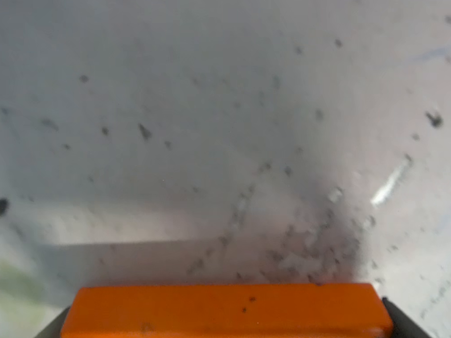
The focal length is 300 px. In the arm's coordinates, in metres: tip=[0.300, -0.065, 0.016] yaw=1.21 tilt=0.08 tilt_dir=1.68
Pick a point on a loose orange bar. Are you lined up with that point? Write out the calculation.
Loose orange bar: at (225, 337)
Spot straight below the gripper: (227, 308)
Error right in the picture: about -0.002 m
Error up in the picture: about 0.011 m (measured in the arm's xy plane; from this camera angle, the point appears below the landing spot)
Picture right, in the arm's axes = (cos(yaw), sin(yaw)) = (cos(1.21), sin(1.21)) = (0.353, 0.936)
Picture up, in the arm's axes = (-sin(yaw), cos(yaw)) = (-0.936, 0.353)
Move = error right * picture right + error up * picture up = -0.002 * (0.353, 0.936) + 0.011 * (-0.936, 0.353) = (-0.011, 0.002) m
Target = tip + move = (0.300, -0.065) + (-0.011, 0.002) = (0.289, -0.063) m
Length of the move = sqrt((-0.011)^2 + 0.002^2) = 0.011 m
Lined up (within 0.02 m)? 0.011 < 0.02, so yes
